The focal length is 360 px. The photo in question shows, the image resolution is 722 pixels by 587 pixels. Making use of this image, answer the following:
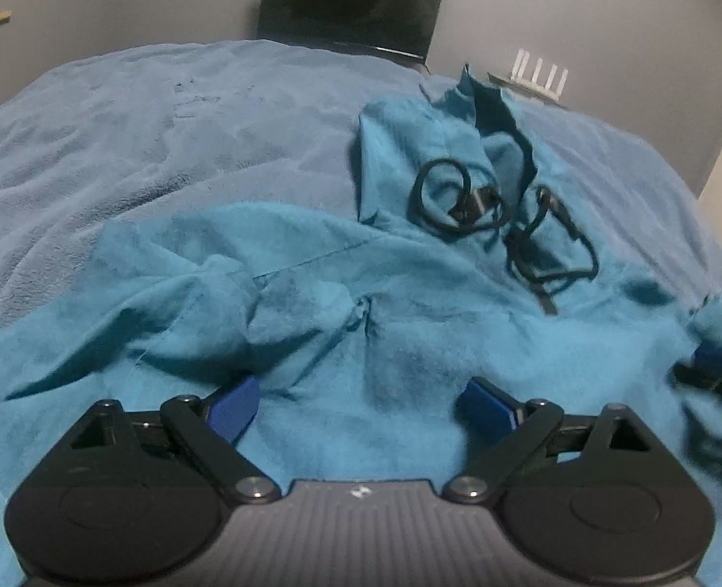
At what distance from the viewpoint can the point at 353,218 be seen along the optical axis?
0.872ft

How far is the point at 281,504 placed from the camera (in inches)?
2.21

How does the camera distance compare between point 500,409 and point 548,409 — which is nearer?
point 548,409

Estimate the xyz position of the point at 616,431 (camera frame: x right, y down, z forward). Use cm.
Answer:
(7.3, 3.9, 7.9)

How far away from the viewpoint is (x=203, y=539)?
0.143ft

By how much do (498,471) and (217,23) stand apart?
193.2 cm

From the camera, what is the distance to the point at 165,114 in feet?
1.10

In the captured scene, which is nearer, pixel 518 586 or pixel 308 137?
pixel 518 586

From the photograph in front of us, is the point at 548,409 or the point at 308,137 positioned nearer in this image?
the point at 548,409

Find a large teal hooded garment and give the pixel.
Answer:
(400, 310)

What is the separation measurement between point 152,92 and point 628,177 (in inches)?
34.36

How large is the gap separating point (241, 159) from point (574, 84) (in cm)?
186.3

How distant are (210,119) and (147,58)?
0.46m

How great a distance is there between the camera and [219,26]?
4.238ft

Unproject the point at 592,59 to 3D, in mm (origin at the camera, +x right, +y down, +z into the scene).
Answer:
(1169, -1190, 1267)

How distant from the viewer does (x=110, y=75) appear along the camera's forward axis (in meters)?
0.47

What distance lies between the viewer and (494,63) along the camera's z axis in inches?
54.37

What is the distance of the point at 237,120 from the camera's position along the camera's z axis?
36.1 cm
